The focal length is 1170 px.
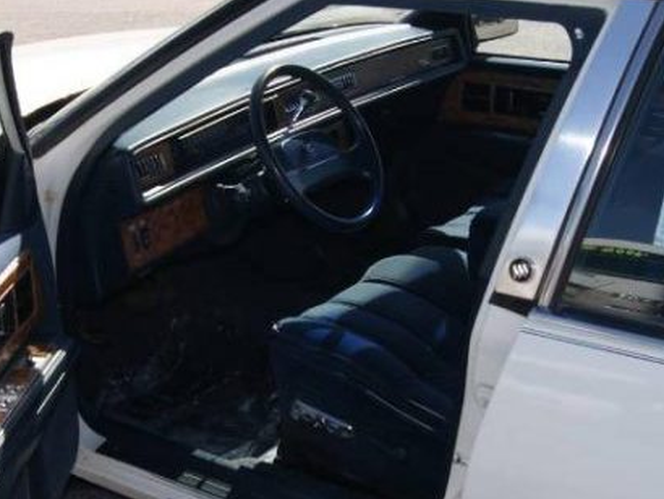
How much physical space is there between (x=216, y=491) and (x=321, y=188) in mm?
1281

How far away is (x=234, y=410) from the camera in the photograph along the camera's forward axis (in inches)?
131

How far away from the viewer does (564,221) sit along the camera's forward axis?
2200 millimetres

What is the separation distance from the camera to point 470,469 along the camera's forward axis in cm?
226

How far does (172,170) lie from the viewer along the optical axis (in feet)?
11.1

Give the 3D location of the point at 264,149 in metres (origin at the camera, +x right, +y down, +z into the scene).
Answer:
(-0.19, -0.27, 3.25)

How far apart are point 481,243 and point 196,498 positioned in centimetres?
110

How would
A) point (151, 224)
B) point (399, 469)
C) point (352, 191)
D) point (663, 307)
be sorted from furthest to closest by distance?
point (352, 191), point (151, 224), point (399, 469), point (663, 307)

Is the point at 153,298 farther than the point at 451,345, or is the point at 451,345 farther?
the point at 153,298

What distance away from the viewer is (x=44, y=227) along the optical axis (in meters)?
2.86

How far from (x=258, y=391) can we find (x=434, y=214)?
3.68 feet

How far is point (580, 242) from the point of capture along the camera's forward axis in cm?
221

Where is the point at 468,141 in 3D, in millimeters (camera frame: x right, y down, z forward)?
(490, -384, 4313)

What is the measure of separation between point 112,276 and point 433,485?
3.58 feet

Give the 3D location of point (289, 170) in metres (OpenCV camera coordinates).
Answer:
(-0.13, -0.24, 3.60)

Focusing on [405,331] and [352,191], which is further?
[352,191]

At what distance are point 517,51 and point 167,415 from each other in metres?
4.51

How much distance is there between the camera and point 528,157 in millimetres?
2339

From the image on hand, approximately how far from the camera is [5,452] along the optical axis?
2.35 m

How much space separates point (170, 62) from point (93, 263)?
67 cm

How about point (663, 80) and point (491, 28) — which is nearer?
point (663, 80)

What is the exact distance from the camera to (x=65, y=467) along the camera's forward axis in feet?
9.14

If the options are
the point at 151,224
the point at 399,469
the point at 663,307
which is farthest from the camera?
the point at 151,224
